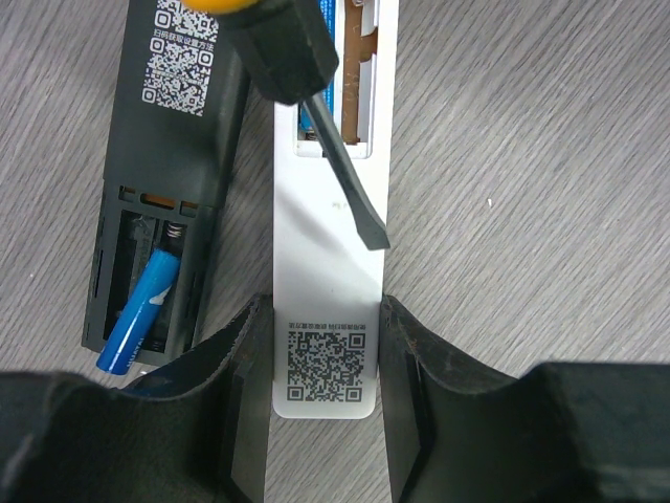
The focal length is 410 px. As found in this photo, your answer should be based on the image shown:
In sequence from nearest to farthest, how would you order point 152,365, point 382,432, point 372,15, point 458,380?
point 458,380
point 372,15
point 152,365
point 382,432

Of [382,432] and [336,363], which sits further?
[382,432]

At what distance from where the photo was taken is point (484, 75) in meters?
0.140

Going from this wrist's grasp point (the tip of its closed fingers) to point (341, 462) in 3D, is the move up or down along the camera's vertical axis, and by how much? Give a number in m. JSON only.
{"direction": "down", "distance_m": 0.066}

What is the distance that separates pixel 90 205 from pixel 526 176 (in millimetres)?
155

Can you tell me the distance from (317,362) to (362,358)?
1.5 centimetres

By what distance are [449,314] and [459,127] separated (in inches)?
2.69

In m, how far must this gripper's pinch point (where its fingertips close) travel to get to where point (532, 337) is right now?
0.081

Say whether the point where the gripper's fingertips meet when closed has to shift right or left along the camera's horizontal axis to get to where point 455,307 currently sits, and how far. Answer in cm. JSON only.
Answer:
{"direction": "right", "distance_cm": 4.9}

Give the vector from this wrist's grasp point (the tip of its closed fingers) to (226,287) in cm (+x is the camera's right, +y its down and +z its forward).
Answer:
(-3.7, -0.6, 0.1)

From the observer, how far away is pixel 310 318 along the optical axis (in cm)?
13.1

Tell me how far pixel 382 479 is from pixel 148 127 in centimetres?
15.8

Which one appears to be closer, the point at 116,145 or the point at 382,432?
the point at 116,145

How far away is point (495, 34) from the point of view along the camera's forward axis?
0.450 feet

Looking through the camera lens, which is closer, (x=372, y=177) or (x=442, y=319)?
(x=372, y=177)

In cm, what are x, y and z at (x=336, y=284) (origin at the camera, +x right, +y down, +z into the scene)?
(0.0, 1.0, 12.9)

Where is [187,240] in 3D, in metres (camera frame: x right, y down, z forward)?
(-0.049, -0.004, 0.135)

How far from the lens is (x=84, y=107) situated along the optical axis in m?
0.136

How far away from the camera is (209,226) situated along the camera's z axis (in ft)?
0.444

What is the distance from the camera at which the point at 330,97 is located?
123 mm

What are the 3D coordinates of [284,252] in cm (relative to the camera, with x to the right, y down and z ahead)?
(-1.6, -0.1, 12.7)

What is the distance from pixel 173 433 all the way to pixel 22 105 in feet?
0.456

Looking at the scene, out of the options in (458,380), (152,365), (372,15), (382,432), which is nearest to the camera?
(458,380)

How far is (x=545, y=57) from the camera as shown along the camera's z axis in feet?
0.457

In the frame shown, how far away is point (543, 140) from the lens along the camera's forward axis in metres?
0.145

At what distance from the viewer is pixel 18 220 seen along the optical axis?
14.3cm

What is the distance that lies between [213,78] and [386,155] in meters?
0.057
